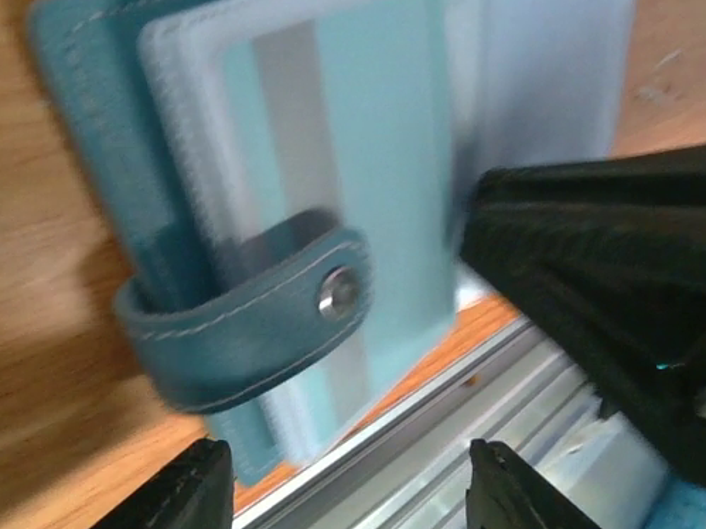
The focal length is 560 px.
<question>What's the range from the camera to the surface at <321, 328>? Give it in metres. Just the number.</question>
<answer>0.10</answer>
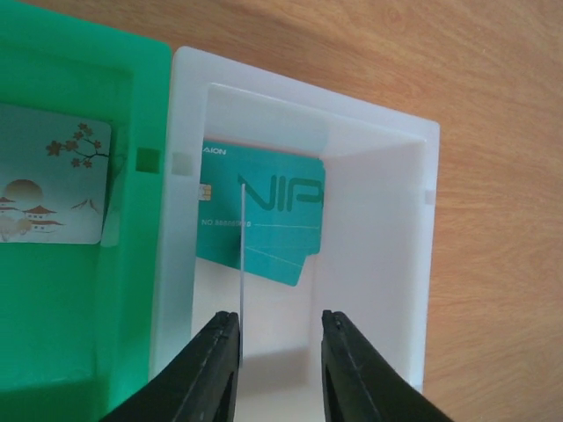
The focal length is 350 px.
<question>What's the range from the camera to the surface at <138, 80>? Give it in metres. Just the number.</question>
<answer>0.10</answer>
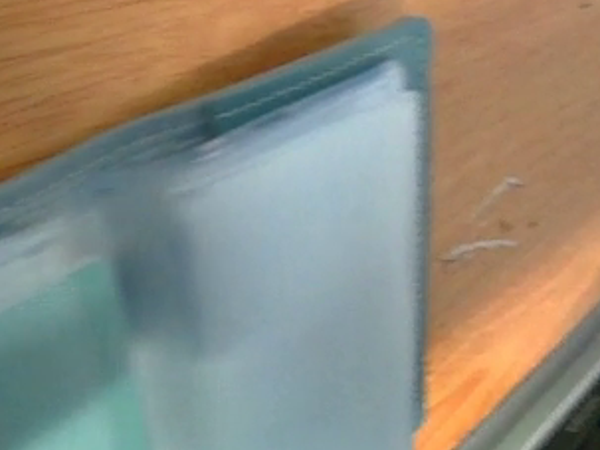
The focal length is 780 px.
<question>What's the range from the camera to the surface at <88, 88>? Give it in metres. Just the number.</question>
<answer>0.11</answer>
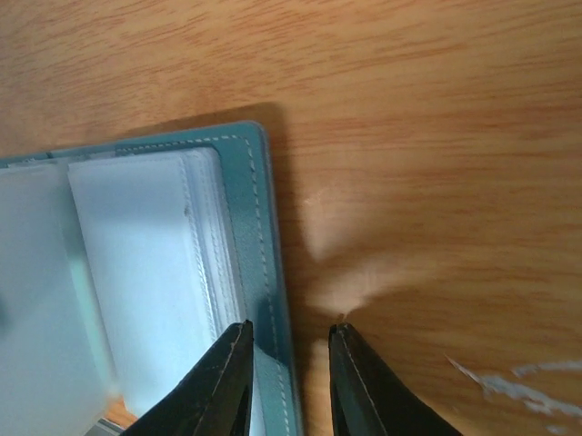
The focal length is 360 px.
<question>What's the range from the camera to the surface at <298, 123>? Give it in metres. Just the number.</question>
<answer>0.09</answer>
